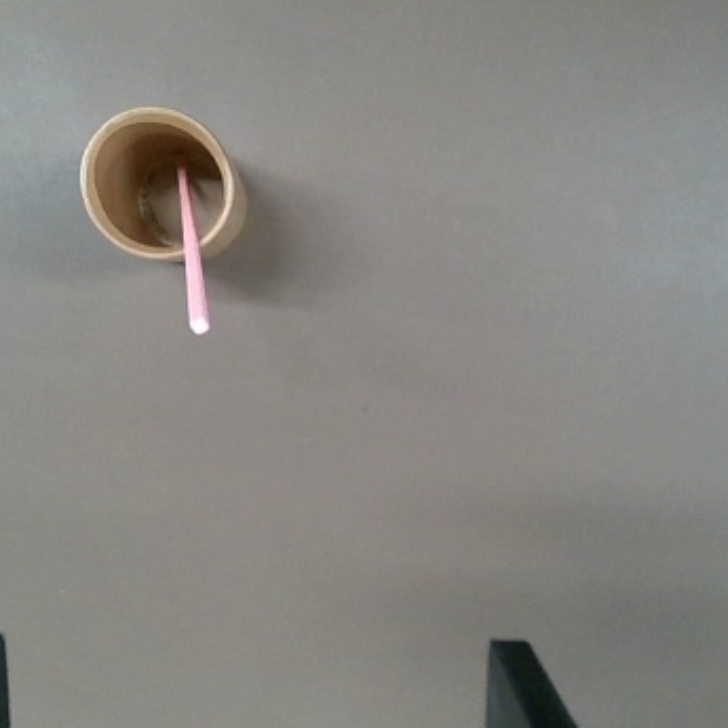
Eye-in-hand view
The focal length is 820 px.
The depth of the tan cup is 47.5 centimeters.
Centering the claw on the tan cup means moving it 8.6 centimeters to the left and 15.1 centimeters up.
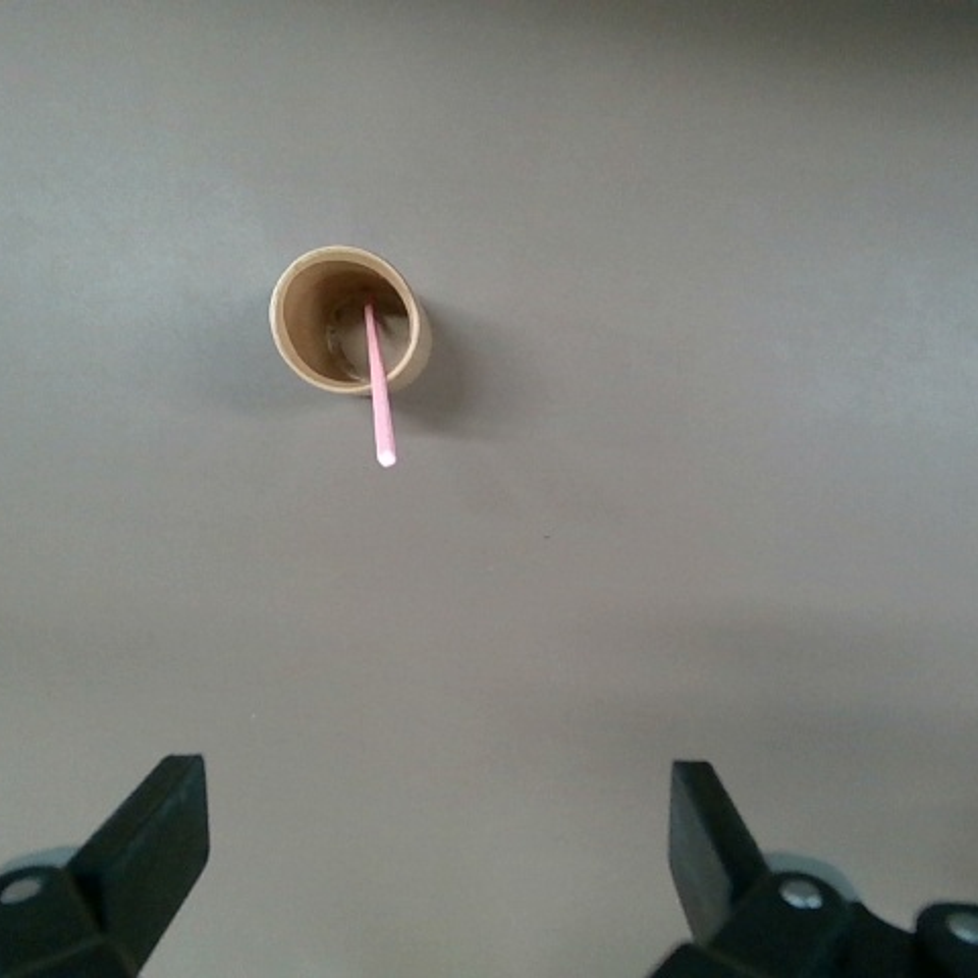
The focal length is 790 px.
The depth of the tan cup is 48.4 centimeters.
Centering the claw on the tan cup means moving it 9.4 centimeters to the left and 14.6 centimeters up.
